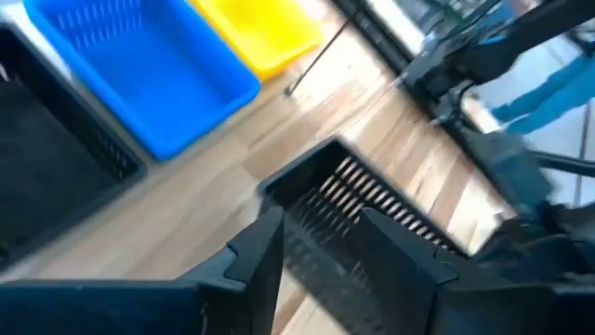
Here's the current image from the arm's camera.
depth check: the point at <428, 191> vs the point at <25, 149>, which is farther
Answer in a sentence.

Looking at the point at <428, 191> and the point at <25, 149>, the one further back is the point at <428, 191>.

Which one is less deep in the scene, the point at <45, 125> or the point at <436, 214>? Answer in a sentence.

In the depth comparison of the point at <45, 125> and the point at <436, 214>, the closer one is the point at <45, 125>.

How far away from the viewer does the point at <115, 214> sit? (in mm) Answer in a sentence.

The camera depth at the point at <115, 214> is 299 millimeters.

